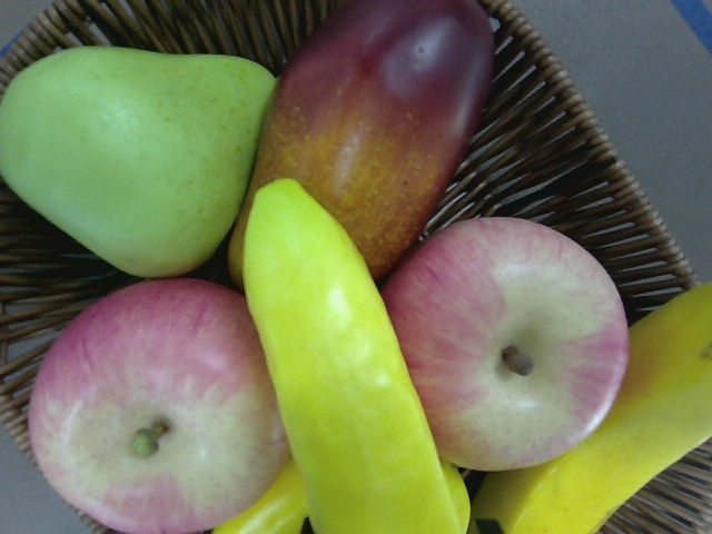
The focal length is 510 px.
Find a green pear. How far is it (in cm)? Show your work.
Location: (129, 145)
Endpoints: (124, 270), (141, 50)
Span in pixels = √((141 - 124)² + (270 - 50)²) = 221 px
Physical span ≈ 6.6 cm
Distance from the camera = focal length × physical span / span in pixels = 510 × 6.6 / 221 = 15.2 cm
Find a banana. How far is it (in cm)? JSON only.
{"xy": [659, 419], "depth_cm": 16.0}
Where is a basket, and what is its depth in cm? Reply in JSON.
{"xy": [542, 164], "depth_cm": 19.5}
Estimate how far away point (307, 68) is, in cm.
15.4
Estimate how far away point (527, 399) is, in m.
0.150
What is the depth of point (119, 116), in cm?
14.0
